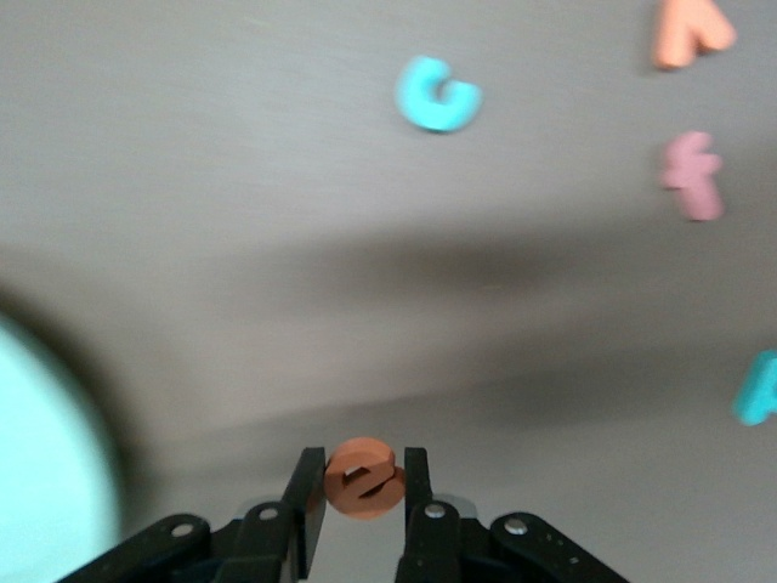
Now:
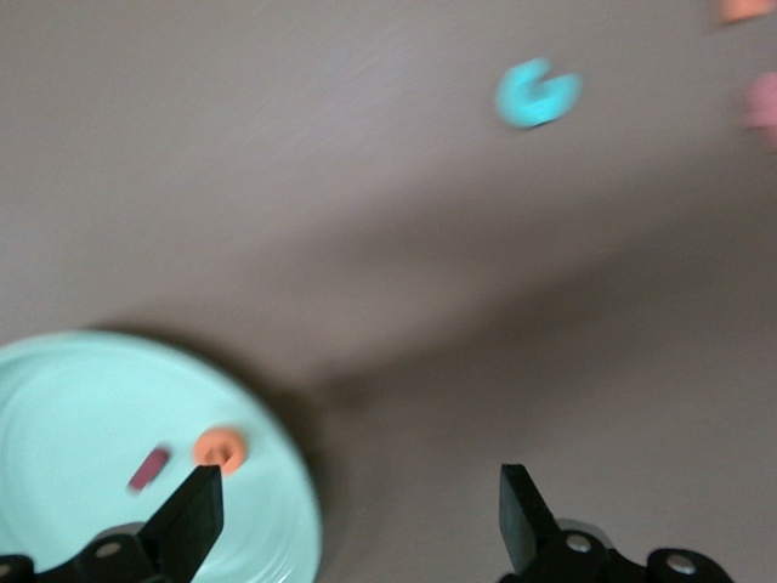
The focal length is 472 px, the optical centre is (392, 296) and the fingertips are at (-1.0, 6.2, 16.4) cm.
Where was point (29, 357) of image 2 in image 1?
out of view
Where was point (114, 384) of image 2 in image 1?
out of view
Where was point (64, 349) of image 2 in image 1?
out of view
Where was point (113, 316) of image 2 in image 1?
out of view
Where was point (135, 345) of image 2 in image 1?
out of view
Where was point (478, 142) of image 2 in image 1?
[372, 135]
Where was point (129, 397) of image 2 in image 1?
out of view
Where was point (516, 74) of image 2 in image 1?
[419, 67]
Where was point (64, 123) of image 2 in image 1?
out of view
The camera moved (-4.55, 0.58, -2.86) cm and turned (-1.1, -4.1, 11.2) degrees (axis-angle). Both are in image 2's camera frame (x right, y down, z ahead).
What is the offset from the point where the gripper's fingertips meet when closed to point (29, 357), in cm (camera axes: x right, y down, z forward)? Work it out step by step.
Match in image 1: out of view, so can't triangulate
Depth ≈ 21.2 cm
Right of the camera ≈ -16.5 cm
Down from the camera ≈ 2.8 cm
From the fingertips = (right, down, depth) - fingertips = (-16.5, 2.8, 21.2) - (-1.0, 6.2, 16.4) = (-15.5, -3.4, 4.8) cm
Between the fingers? no
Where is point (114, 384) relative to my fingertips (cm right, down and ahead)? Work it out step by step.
Match in image 1: out of view, so can't triangulate
Depth ≈ 23.1 cm
Right of the camera = (x - centre x) × depth / focal length = (114 - 392) × 23.1 / 472 = -13.6 cm
Down from the camera = (y - centre y) × depth / focal length = (384 - 296) × 23.1 / 472 = 4.3 cm
From the fingertips = (right, down, depth) - fingertips = (-13.6, 4.3, 23.1) - (-1.0, 6.2, 16.4) = (-12.6, -1.9, 6.7) cm
Between the fingers? no
